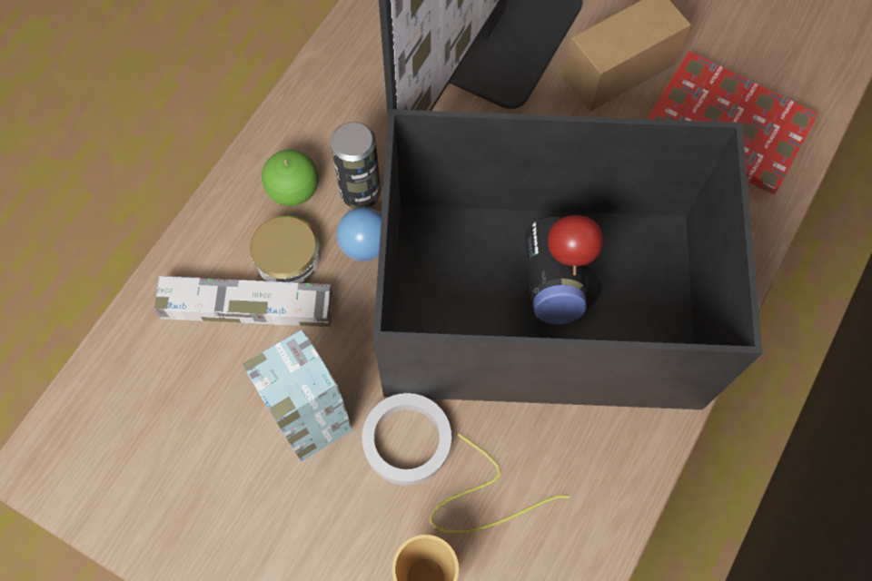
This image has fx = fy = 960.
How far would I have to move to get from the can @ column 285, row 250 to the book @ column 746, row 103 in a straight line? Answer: roughly 63.7 cm
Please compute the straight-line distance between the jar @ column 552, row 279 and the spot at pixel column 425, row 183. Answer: roughly 21.4 cm
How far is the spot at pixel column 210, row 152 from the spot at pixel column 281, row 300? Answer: roughly 115.5 cm
